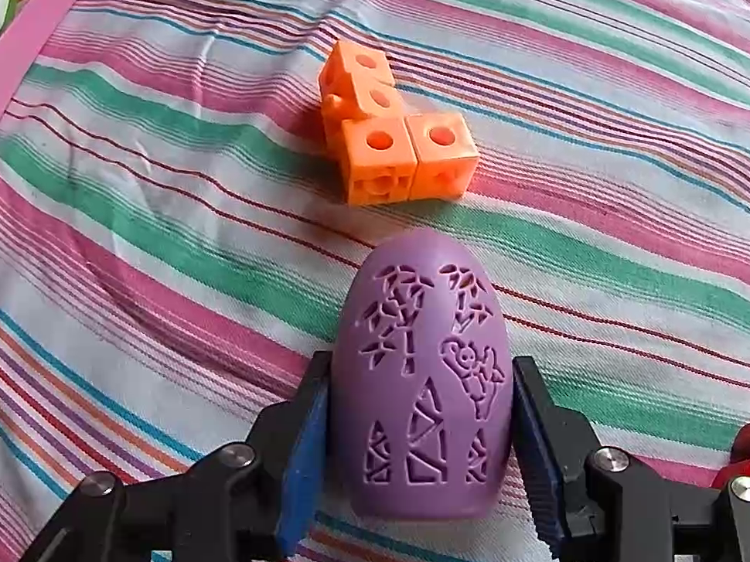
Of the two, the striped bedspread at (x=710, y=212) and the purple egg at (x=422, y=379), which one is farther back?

the striped bedspread

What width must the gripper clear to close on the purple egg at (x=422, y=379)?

4.1 cm

